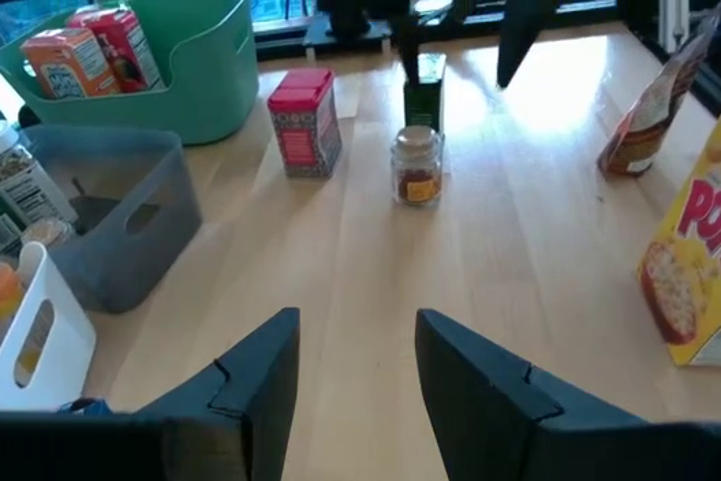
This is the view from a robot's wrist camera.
Can you estimate how long the jar at (415, 150) is?
[1] 18.4 cm
[2] 9.1 cm
[3] 6.4 cm
[4] 12.9 cm
3
To pick up the jar at (415, 150), how wide is it across?
[1] 6.1 cm
[2] 2.4 cm
[3] 3.8 cm
3
The jar at (415, 150) vs the yellow cereal box at (691, 272), which is nearer the lens?
[1] the jar
[2] the yellow cereal box
2
how far between the yellow cereal box at (691, 272) and the brown packet at (631, 149)
[1] 66.6 cm
[2] 14.7 cm
[3] 6.9 cm
[4] 31.3 cm
2
From the camera, how far is the brown packet?
[1] 33.8 cm
[2] 68.2 cm
[3] 48.0 cm
[4] 23.8 cm
1
